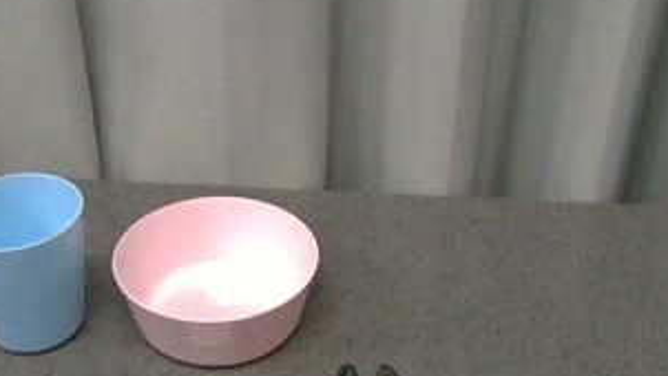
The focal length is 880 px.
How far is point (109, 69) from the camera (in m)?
0.64
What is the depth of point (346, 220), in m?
0.64
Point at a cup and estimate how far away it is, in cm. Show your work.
Pixel: (36, 217)
Edge pixels: (12, 175), (12, 350)
Size in the image = 350 - 175 = 175 px
Actual size ≈ 10.3 cm
Depth = focal length × actual size / size in the image = 880 × 10.3 / 175 = 51.8 cm
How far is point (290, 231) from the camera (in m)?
0.55
